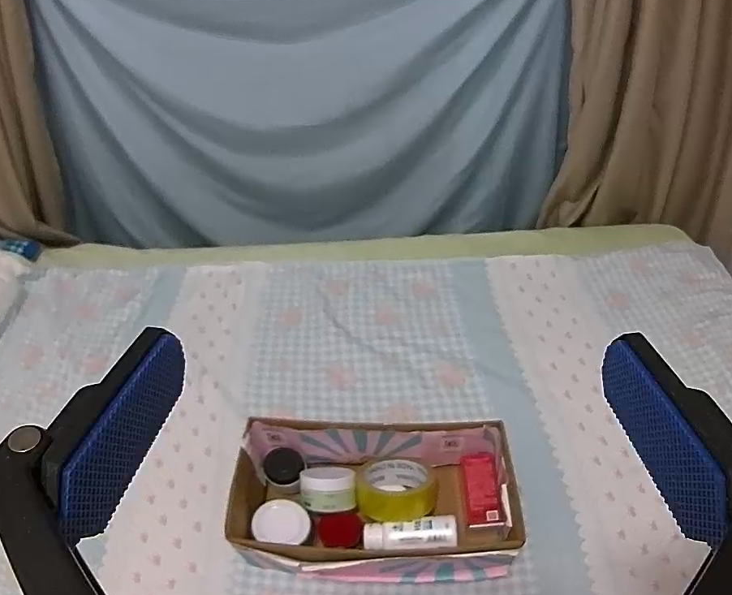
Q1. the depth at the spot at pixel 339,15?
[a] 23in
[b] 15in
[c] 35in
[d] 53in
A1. c

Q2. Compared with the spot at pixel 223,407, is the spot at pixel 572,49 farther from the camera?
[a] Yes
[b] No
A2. a

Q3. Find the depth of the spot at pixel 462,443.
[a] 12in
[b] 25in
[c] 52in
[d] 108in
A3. b

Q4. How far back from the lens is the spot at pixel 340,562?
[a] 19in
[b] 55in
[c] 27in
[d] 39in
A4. a

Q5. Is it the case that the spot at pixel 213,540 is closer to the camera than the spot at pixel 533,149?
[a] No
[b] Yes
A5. b

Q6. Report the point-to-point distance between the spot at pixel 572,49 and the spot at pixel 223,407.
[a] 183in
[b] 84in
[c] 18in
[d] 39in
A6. d

